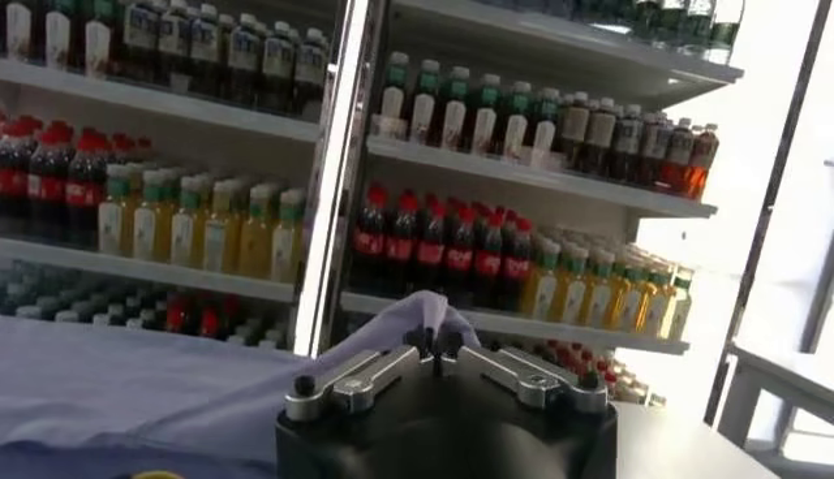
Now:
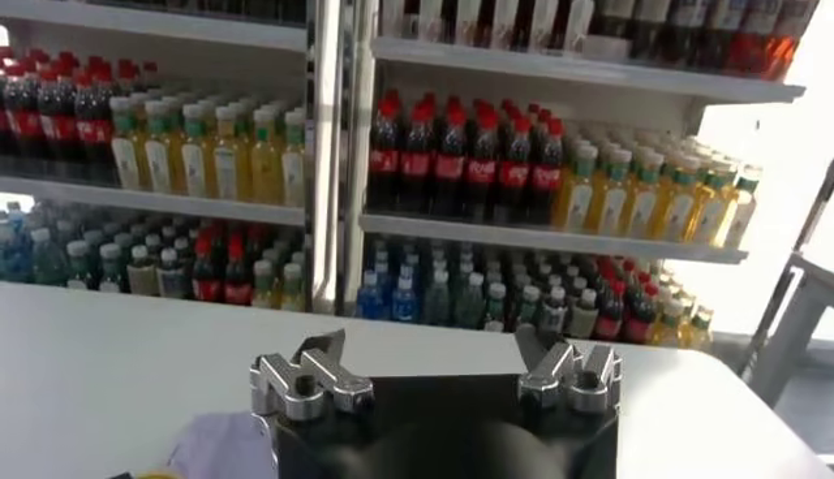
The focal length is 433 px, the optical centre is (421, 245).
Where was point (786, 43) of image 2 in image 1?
[698, 173]
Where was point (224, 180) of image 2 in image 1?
[211, 251]
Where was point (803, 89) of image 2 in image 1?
[716, 208]
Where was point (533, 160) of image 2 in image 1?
[505, 252]
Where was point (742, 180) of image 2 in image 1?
[677, 279]
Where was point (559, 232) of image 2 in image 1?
[528, 319]
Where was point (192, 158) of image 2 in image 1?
[181, 228]
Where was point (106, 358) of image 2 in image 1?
[150, 391]
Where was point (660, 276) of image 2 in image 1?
[613, 368]
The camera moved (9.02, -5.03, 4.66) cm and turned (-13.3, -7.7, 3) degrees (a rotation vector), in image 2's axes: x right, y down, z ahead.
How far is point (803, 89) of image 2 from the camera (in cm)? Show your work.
Match in image 1: (716, 208)
Lens distortion: small
Without the rotation = (716, 208) rotated by (13.3, 7.7, -3) degrees = (826, 72)
Parallax in x = 826 − 803 = 23 px
Pixels from centre = 826 − 421 = 405 px
Depth = (focal length × move right − pixels from centre × move ahead) ÷ parallax = (433 × 9.02 − 405 × 4.66) ÷ 23 = (3905.66 − 1887.3) ÷ 23 = 2018.36 ÷ 23 = 87.8 cm
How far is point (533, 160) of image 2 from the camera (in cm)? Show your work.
Match in image 1: (505, 252)
Lens distortion: small
Without the rotation = (505, 252) rotated by (13.3, 7.7, -3) degrees = (568, 142)
Parallax in x = 568 − 533 = 35 px
Pixels from centre = 568 − 421 = 147 px
Depth = (focal length × move right − pixels from centre × move ahead) ÷ parallax = (433 × 9.02 − 147 × 4.66) ÷ 35 = (3905.66 − 685.02) ÷ 35 = 3220.64 ÷ 35 = 92.0 cm
